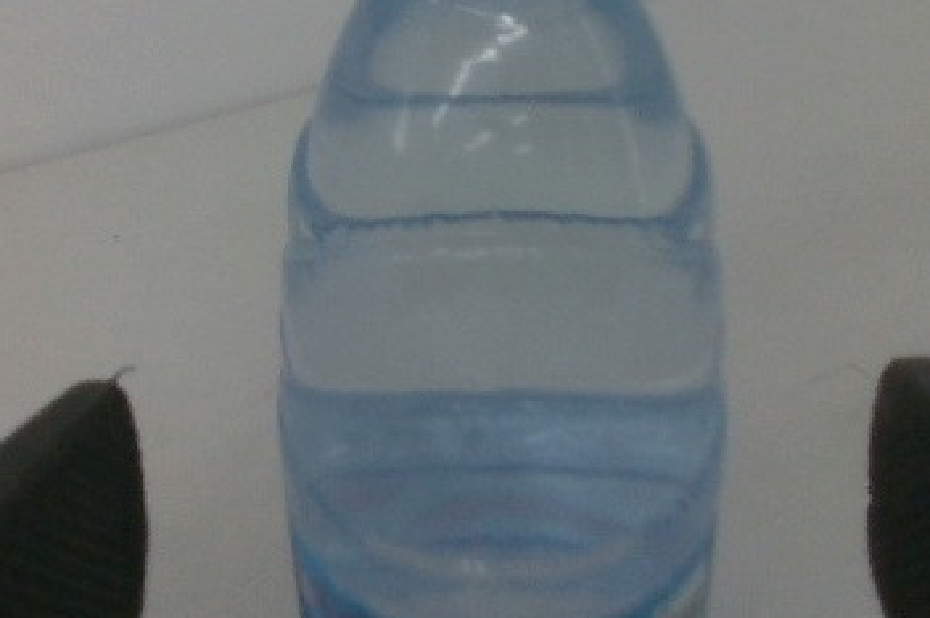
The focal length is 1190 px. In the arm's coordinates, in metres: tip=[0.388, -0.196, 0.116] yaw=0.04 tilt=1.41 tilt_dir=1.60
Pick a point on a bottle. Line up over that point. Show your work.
Bottle: pixel (505, 426)
Where the gripper would land: below the picture
Offset right in the picture ≈ 0.011 m
Offset up in the picture ≈ 0.126 m
Picture right, in the arm's axes = (cos(yaw), sin(yaw)) = (cos(0.04), sin(0.04)) = (0.999, 0.040)
Picture up, in the arm's axes = (-sin(yaw), cos(yaw)) = (-0.040, 0.999)
Move = offset right · picture right + offset up · picture up = 0.011 · (0.999, 0.040) + 0.126 · (-0.040, 0.999) = (0.006, 0.126) m
Target = tip + move = (0.388, -0.196) + (0.006, 0.126) = (0.394, -0.070) m
Length of the move = √(0.006² + 0.126²) = 0.126 m
Already lined up (within 0.02 m)? 0.126 ≥ 0.02, so no
